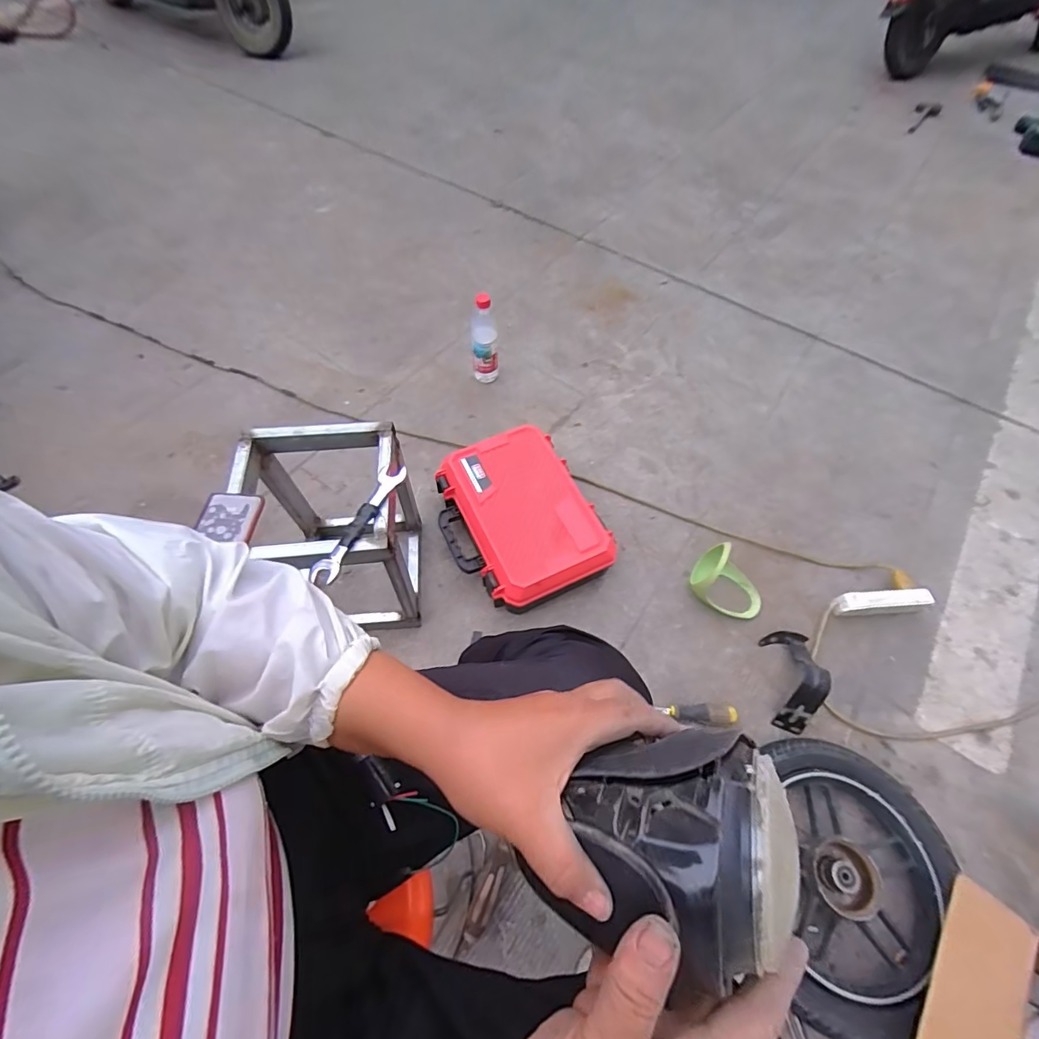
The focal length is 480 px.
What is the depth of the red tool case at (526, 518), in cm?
98.3
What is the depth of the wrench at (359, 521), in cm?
67.4
